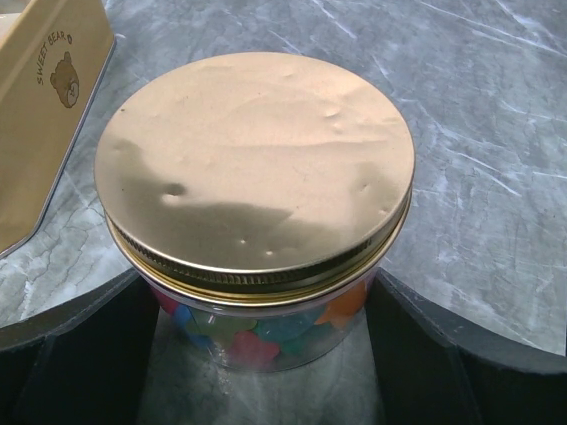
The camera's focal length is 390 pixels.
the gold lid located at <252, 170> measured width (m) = 0.077
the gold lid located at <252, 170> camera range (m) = 0.094
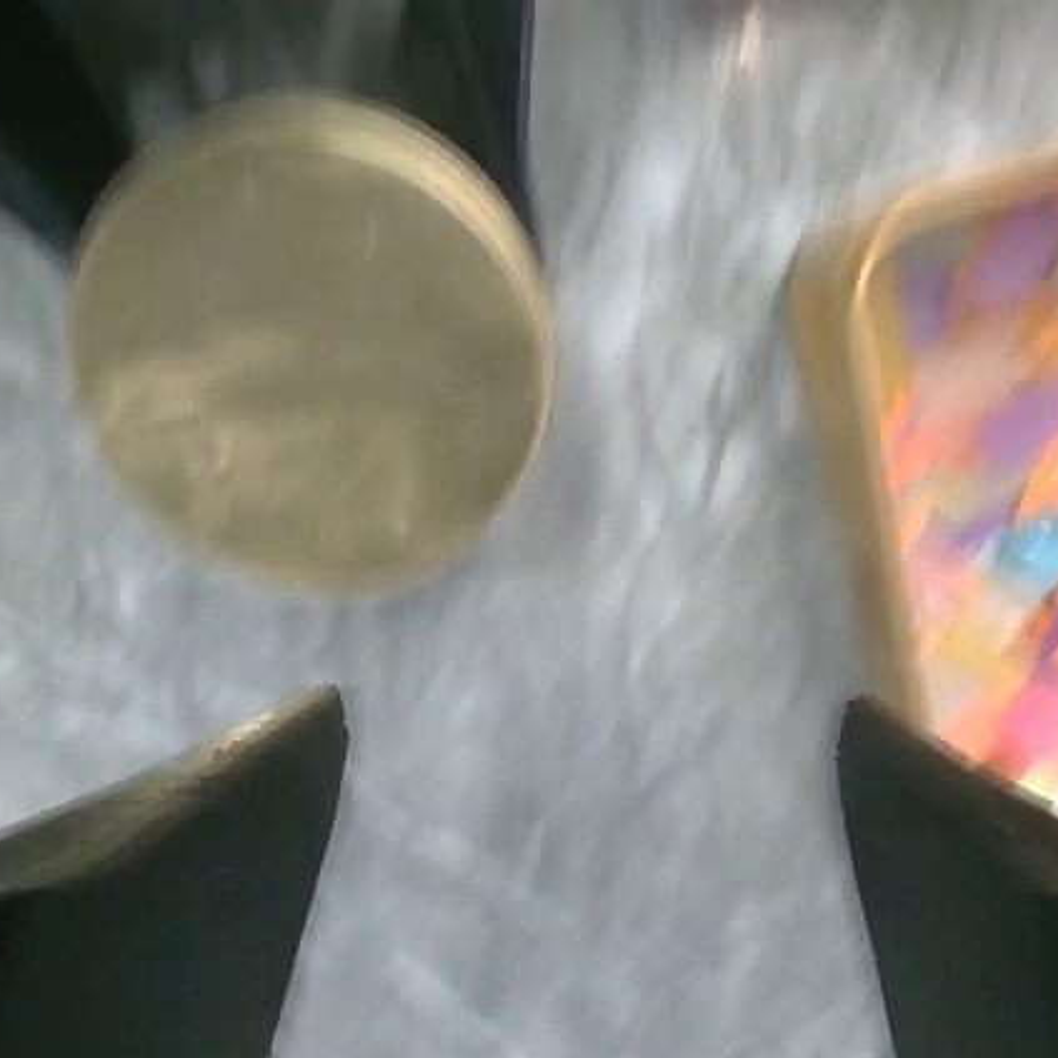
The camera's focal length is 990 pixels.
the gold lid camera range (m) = 0.168
